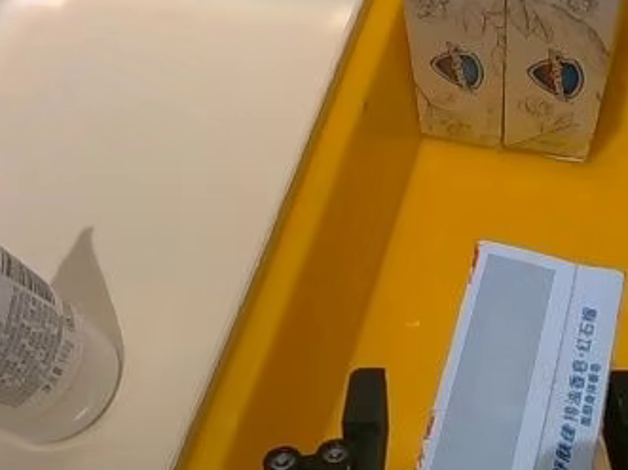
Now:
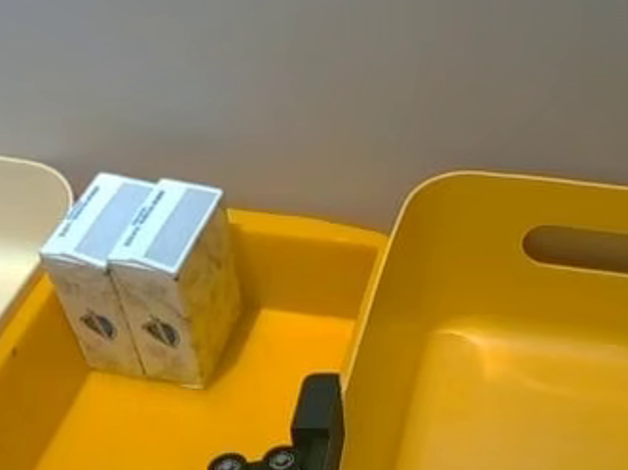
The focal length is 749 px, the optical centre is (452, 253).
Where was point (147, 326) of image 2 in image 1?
[536, 68]
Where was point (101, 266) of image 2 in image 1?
out of view
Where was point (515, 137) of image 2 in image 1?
out of view
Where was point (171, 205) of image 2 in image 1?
out of view
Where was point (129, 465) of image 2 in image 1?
hidden
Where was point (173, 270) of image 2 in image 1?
out of view
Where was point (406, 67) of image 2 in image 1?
out of view
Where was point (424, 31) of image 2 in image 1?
out of view
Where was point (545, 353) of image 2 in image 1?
out of view
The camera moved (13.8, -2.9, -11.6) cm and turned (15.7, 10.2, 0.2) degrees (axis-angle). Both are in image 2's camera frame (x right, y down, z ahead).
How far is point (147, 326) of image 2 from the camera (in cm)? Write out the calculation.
In image 1: (536, 68)
Lens distortion: small
Corrected for the turn = (536, 68) rotated by (-15.7, -10.2, -0.2) degrees = (401, 278)
Parallax in x = 401 − 147 = 254 px
Pixels from centre = 401 − 452 = -51 px
Depth = (focal length × move right − pixels from centre × move ahead) ÷ parallax = (749 × 13.8 − (-51) × (-11.6)) ÷ 254 = (10336.2 − 591.6) ÷ 254 = 9744.6 ÷ 254 = 38.4 cm
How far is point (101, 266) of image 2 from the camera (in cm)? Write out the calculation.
In image 1: out of view, so can't triangulate
Depth ≈ 35.1 cm
